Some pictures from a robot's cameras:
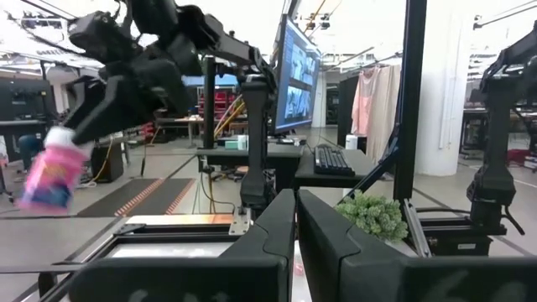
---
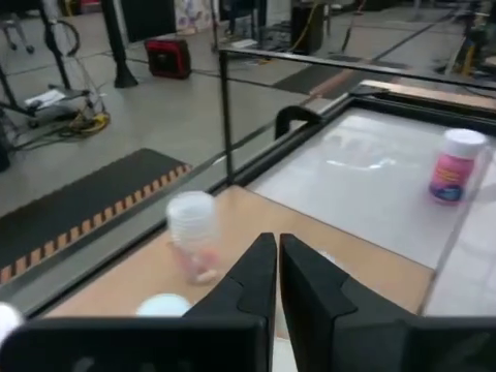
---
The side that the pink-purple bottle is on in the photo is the right.
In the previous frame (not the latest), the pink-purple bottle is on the left.
